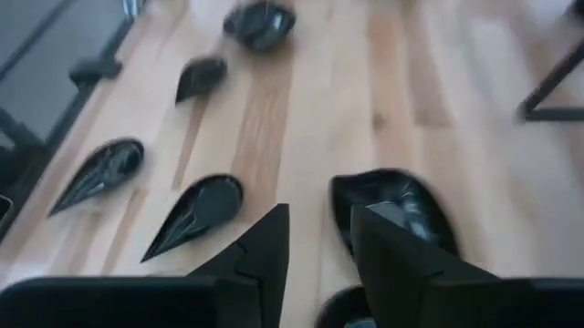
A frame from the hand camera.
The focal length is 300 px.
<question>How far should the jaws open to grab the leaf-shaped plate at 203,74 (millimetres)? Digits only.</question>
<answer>55</answer>
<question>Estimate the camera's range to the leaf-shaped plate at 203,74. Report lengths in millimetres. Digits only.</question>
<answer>339</answer>
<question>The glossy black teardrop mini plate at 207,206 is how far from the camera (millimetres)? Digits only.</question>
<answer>251</answer>
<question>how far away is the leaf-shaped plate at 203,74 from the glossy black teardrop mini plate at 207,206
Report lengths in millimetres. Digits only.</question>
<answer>167</answer>
